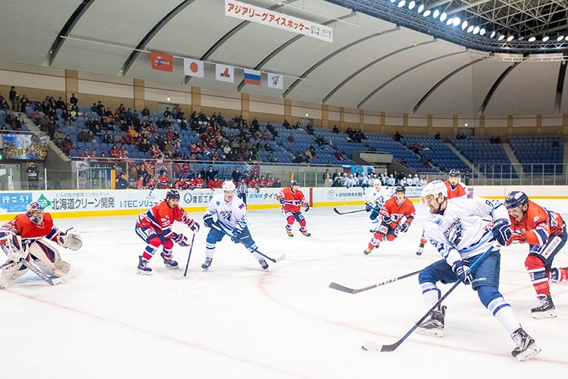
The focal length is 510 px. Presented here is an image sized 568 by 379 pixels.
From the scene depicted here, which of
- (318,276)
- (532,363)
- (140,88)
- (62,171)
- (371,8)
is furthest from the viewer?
(140,88)

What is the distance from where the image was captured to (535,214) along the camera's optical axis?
457cm

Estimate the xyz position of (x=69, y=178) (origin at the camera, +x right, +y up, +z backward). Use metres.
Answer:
(-6.21, 0.32, -14.84)

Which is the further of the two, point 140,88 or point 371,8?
point 140,88

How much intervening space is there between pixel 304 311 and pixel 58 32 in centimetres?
1688

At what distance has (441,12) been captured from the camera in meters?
23.6

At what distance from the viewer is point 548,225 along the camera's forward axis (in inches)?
180

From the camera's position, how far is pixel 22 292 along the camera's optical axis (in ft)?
18.3

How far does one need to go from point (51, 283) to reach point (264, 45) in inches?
714

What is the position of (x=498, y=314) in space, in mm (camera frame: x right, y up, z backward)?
(1468, -857, -3512)

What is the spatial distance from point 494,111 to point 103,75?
970 inches

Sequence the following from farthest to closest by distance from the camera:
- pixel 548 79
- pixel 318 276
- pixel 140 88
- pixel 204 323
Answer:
pixel 548 79
pixel 140 88
pixel 318 276
pixel 204 323

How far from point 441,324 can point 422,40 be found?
22.3 metres

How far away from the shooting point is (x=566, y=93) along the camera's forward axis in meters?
30.9

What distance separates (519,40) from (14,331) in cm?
2836

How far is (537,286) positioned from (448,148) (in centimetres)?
3033

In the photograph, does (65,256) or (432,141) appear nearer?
(65,256)

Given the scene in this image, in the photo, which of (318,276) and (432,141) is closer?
(318,276)

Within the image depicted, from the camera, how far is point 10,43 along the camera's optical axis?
1803 centimetres

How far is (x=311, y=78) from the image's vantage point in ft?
88.0

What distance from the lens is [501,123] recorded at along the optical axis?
116 ft

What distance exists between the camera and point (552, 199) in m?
22.7

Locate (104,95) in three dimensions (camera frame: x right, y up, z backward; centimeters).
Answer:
(-782, 411, -2241)
